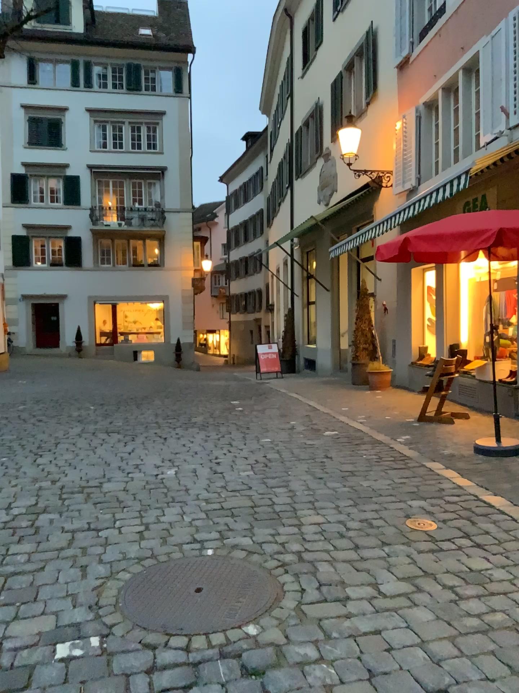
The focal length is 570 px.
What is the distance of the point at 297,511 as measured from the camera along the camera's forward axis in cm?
372

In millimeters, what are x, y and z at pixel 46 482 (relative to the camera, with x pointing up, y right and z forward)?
(-1081, -1608, 4352)

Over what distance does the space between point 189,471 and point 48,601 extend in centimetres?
213

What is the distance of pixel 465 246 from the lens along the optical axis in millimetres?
4680

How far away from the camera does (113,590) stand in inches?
106

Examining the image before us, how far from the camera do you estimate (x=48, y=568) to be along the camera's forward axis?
291cm

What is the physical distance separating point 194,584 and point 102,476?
2005 mm

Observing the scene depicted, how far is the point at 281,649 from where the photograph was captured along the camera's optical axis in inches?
87.4

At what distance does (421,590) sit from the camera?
270 cm

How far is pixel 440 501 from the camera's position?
12.9ft

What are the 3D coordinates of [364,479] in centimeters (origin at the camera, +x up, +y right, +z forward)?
(-108, 83, 445)

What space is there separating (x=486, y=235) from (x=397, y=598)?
9.69ft

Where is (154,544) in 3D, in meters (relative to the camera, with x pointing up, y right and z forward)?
(-1.14, -0.58, 3.20)

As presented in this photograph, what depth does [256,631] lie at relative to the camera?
234cm

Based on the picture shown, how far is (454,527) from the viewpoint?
3.46m

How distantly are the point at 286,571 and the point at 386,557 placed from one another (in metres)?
0.57
